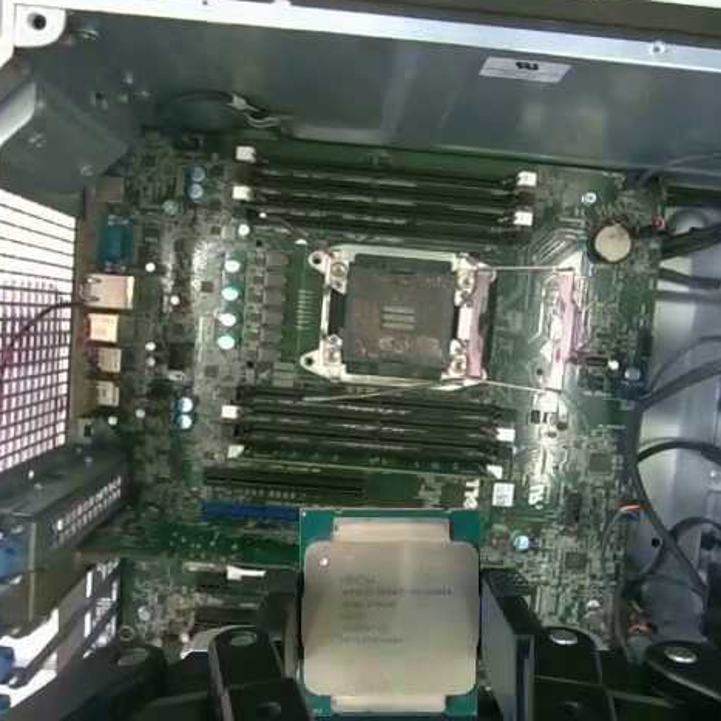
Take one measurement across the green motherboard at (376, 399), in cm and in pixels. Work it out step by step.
Physical size ≈ 29.3 cm
Opposite edges: (97, 387), (621, 411)
Apparent size = √((621 − 97)² + (411 − 387)²) = 525 px
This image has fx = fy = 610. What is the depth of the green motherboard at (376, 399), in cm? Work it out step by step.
Distance = focal length × physical size / apparent size = 610 × 29.3 / 525 = 34.0 cm
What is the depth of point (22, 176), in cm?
23.9
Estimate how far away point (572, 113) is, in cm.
26.6
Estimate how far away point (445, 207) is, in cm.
33.8
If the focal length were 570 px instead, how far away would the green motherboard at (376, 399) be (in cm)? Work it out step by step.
Distance = focal length × physical size / apparent size = 570 × 29.3 / 525 = 31.8 cm
